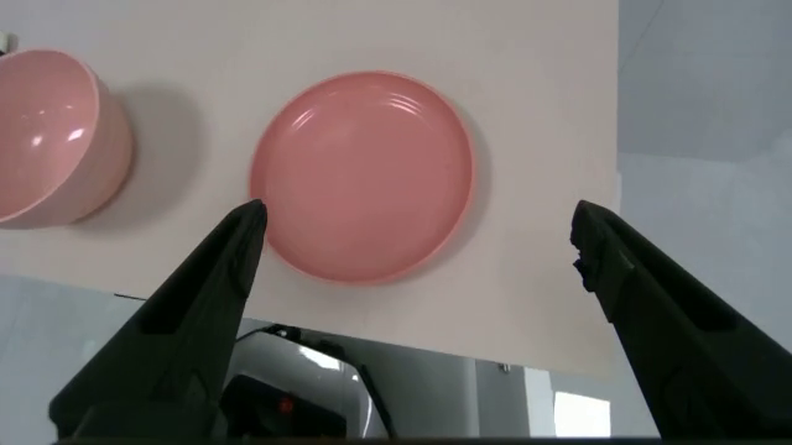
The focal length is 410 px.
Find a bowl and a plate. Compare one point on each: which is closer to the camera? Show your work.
Bowl: at (51, 136), depth: about 35.6 cm
Plate: at (363, 173), depth: about 32.1 cm
Comparison: 32.1 < 35.6
Closer to the camera: plate
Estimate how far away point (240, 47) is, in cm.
37.7
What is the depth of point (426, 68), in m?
0.337
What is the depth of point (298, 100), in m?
0.326
